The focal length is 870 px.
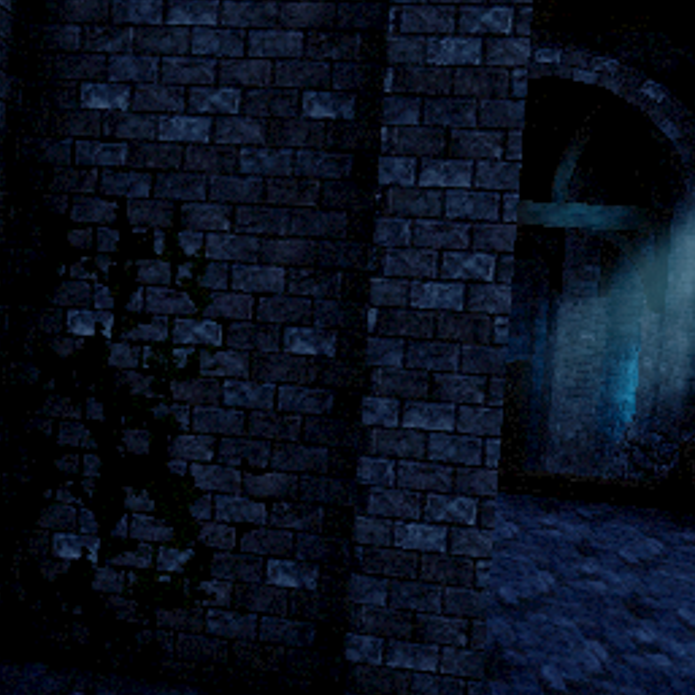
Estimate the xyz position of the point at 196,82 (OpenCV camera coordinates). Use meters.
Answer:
(-1.02, -1.78, 5.56)

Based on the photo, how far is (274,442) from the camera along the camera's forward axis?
586 centimetres

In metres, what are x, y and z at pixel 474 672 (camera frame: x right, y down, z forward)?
(0.70, 1.94, 5.77)

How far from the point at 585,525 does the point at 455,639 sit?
5.56 m

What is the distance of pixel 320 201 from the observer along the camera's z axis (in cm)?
568

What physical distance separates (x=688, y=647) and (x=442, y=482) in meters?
3.40

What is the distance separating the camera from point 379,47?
5.58m

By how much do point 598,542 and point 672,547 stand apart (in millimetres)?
780

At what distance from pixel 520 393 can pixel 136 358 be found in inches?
712

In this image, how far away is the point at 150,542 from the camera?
19.4 ft

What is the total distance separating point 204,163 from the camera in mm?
5623

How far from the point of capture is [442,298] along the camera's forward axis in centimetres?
550

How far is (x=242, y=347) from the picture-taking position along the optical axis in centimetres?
578

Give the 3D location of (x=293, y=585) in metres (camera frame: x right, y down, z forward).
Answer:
(-0.41, 1.55, 5.98)

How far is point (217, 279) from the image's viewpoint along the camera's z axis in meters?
5.72

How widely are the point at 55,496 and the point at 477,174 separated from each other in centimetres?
351

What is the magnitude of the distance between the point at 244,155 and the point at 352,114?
749 mm

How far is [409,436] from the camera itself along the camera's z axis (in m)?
5.59
